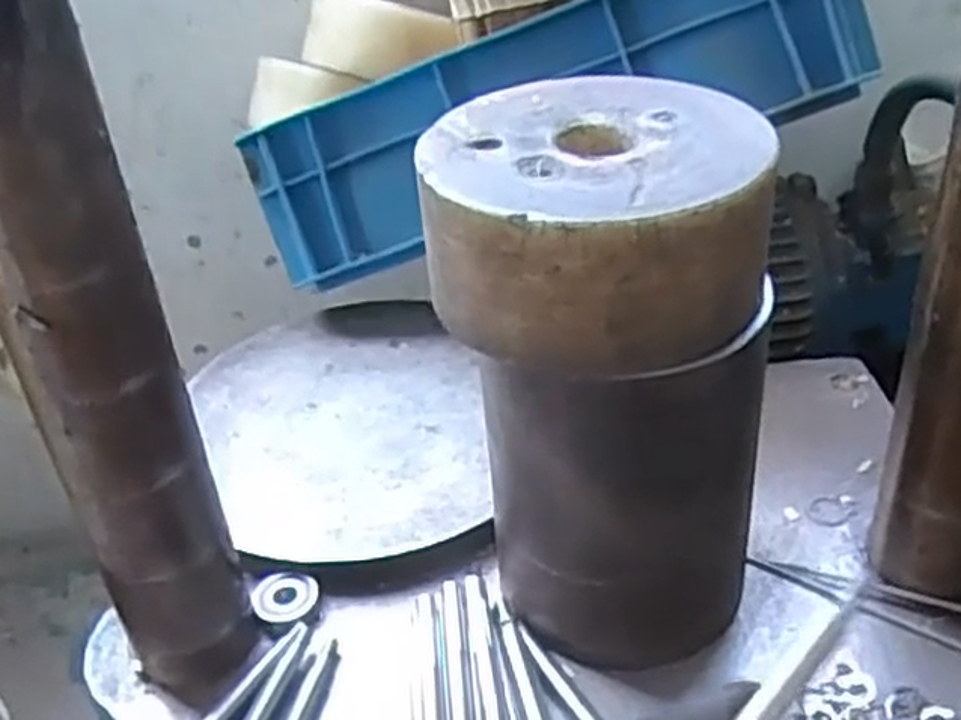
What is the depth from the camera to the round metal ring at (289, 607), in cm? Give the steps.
Edges: (249, 597), (320, 597)
Physical size across the view ≈ 3.8 cm
Apparent size = 320 - 249 = 71 px
Focal length ≈ 1020 px
Depth = focal length · physical size / apparent size = 1020 · 3.8 / 71 = 54.6 cm
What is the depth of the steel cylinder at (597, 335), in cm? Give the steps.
Edges: (597, 77), (597, 667)
Physical size across the view ≈ 28.0 cm
Apparent size = 667 - 77 = 590 px
Depth = focal length · physical size / apparent size = 1020 · 28.0 / 590 = 48.4 cm
